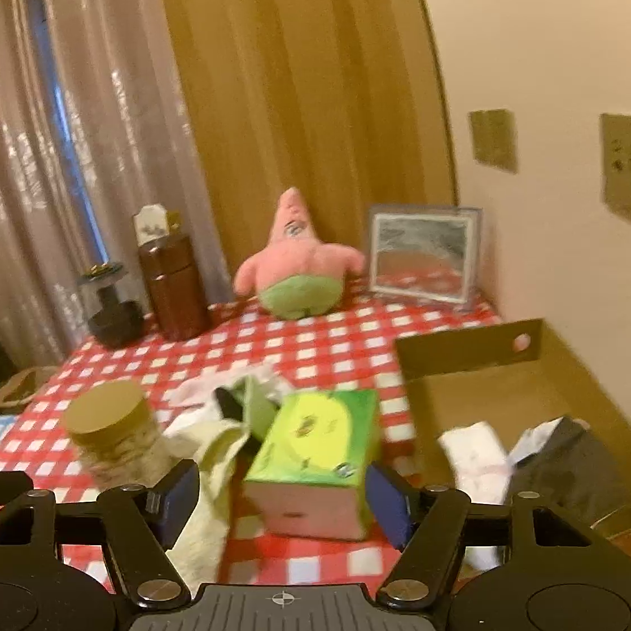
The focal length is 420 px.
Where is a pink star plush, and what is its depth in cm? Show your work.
Location: (298, 265)
Edges: (267, 243), (345, 288)
Apparent size = sqrt((345 - 267)**2 + (288 - 243)**2) = 90 px
Actual size ~ 16.6 cm
Depth = focal length * actual size / apparent size = 420 * 16.6 / 90 = 77.5 cm
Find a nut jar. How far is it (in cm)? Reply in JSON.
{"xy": [114, 434], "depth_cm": 36.6}
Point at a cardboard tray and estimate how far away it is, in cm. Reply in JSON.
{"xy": [470, 353], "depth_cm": 50.8}
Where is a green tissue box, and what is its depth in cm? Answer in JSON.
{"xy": [320, 457], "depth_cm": 33.7}
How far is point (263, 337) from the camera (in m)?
0.74
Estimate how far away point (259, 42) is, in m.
0.62
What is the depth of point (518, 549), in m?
0.06
